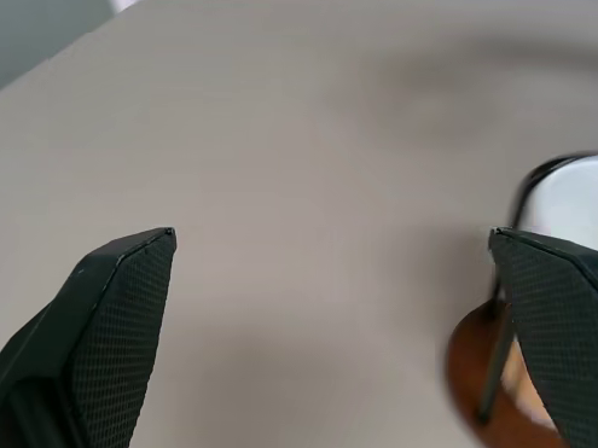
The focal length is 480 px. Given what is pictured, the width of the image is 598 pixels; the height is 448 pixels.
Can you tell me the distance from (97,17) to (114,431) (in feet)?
3.030

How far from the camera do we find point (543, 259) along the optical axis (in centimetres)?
8.6

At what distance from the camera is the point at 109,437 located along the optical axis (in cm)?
6.9

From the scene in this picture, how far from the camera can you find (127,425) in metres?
0.075

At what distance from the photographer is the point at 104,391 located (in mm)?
67

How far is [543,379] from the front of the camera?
86mm

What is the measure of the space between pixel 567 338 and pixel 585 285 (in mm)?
10

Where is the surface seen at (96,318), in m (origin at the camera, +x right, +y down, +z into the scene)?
(-0.028, 0.013, 0.065)

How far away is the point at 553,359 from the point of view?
0.082 meters

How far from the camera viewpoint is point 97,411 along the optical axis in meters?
0.065

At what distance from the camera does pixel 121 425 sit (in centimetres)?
7.3

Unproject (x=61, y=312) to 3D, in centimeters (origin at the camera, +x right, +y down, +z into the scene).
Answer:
(-3.3, 1.2, 6.4)

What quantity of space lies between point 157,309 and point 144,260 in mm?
13

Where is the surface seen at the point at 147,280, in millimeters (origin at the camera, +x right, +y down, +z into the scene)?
(-27, 10, 86)

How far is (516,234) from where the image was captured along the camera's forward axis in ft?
0.321
